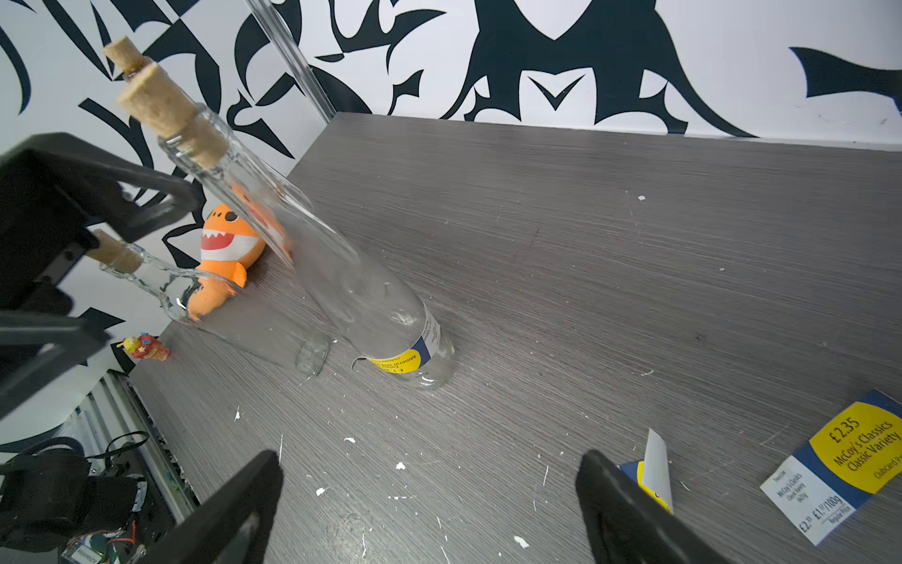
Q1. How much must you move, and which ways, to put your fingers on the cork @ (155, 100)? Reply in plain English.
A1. In the end effector's own frame, reaching the cork @ (155, 100) takes a move of 0.110 metres to the left, 0.093 metres up and 0.076 metres forward.

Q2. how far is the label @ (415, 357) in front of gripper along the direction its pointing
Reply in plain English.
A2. Looking down the gripper's axis, the fingertips are behind the label @ (415, 357) by 0.168 metres.

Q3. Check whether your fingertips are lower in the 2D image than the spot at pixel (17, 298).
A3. Yes.

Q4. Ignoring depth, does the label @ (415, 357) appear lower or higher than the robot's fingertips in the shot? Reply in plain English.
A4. In the shot, the label @ (415, 357) appears higher than the robot's fingertips.

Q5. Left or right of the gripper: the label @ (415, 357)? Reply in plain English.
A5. The label @ (415, 357) is positioned to the gripper's left.

